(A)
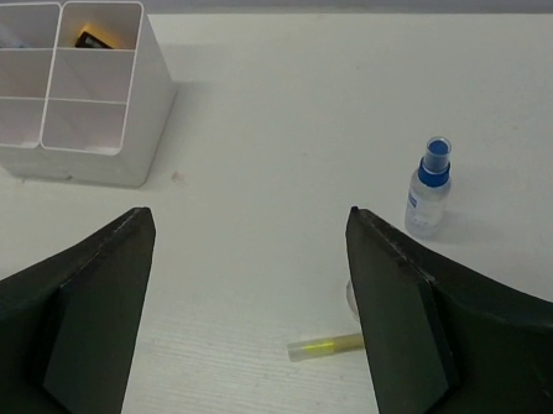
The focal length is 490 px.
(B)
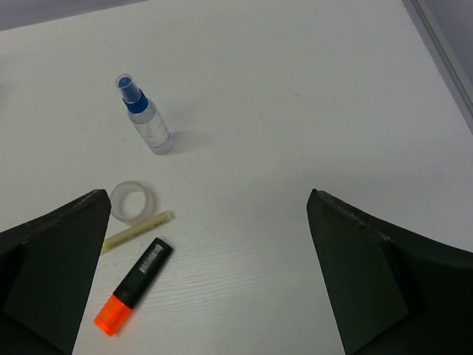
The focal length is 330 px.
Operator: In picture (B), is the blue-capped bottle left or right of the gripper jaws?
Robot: Left.
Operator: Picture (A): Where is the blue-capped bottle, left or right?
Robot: Right.
